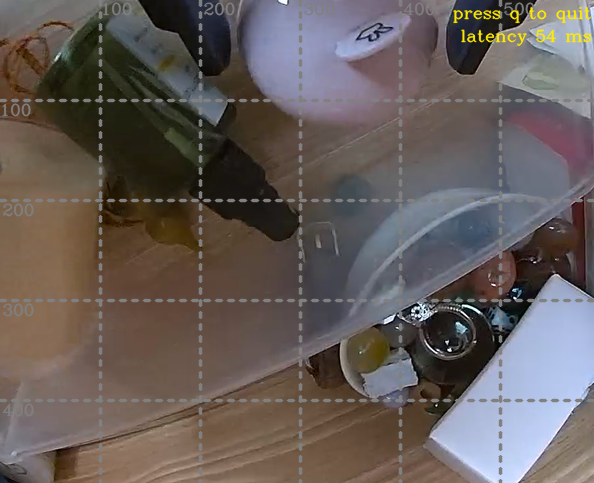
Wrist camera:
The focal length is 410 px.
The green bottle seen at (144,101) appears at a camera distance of 3.8 inches.
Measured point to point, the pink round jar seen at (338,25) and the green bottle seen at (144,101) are 2.1 inches apart.
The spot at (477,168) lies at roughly 5.6 inches from the camera.
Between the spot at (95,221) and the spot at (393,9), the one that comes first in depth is the spot at (393,9).
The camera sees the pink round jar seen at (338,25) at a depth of 3.6 inches.
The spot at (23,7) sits 4.1 inches from the camera.
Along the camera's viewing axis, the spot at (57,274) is 4.1 inches out.
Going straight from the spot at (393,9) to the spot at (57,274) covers 4.7 inches.
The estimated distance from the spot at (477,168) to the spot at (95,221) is 5.3 inches.
